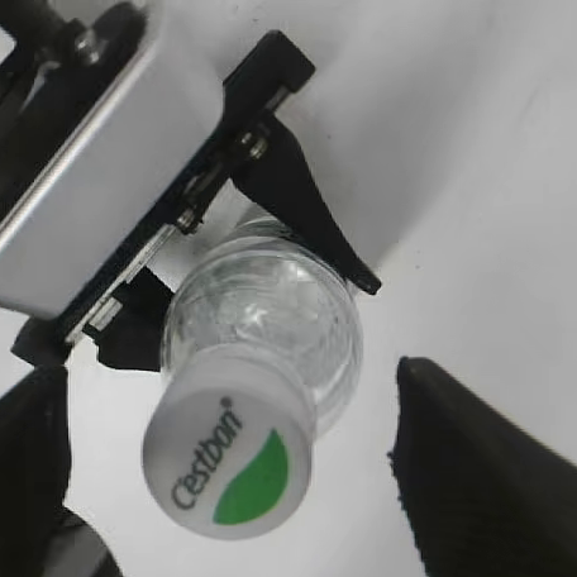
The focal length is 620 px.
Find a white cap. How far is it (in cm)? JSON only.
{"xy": [232, 427], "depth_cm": 11.0}
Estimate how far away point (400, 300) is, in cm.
27.5
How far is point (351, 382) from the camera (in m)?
0.18
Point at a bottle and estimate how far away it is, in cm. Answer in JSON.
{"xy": [263, 353], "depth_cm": 12.6}
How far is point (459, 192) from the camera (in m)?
0.26
